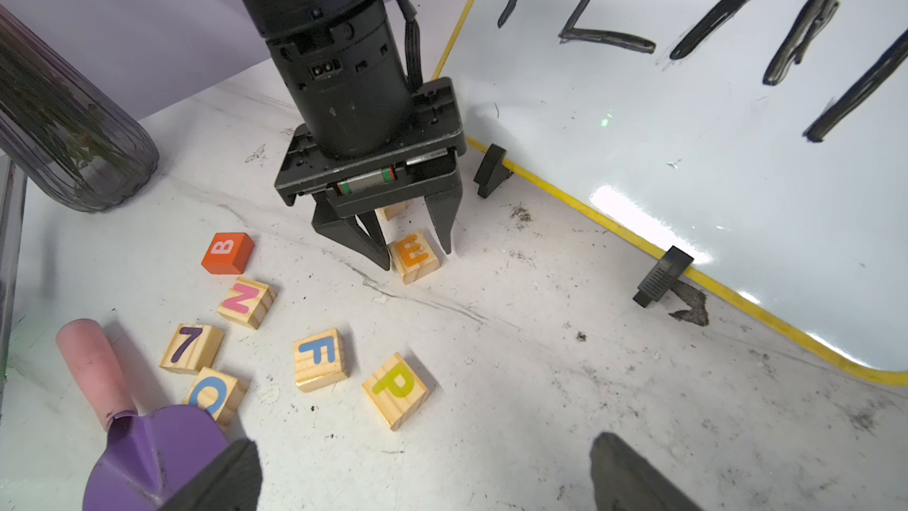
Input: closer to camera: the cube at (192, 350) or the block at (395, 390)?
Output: The block
